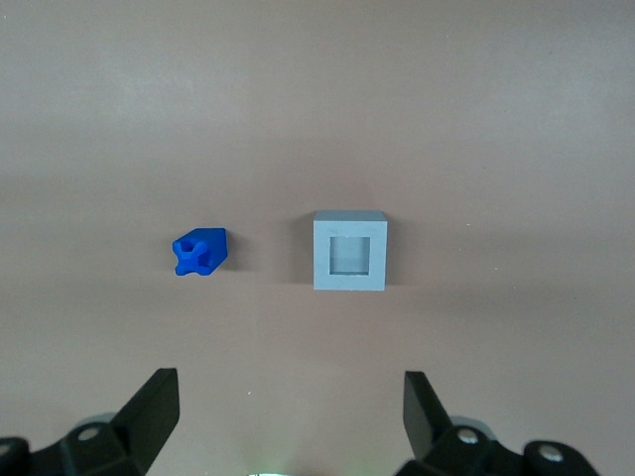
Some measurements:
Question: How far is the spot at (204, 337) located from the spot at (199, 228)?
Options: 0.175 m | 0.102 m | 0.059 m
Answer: 0.175 m

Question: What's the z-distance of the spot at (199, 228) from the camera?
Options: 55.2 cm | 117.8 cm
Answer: 55.2 cm

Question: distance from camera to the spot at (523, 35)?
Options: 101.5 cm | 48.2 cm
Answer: 48.2 cm

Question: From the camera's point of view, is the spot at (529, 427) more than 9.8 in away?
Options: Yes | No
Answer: Yes

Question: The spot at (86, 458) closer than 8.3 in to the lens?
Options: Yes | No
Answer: Yes

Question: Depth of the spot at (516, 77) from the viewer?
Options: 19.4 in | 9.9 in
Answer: 19.4 in

